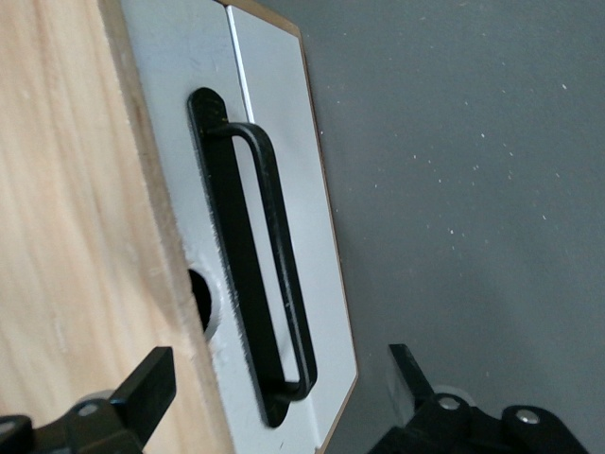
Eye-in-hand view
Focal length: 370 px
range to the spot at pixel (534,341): 31.2 cm
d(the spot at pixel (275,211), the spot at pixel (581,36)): 24.7 cm
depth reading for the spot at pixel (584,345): 29.8 cm
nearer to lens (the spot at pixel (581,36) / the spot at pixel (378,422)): the spot at pixel (581,36)
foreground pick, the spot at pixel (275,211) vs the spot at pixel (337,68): the spot at pixel (275,211)
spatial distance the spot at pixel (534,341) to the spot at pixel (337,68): 29.1 cm
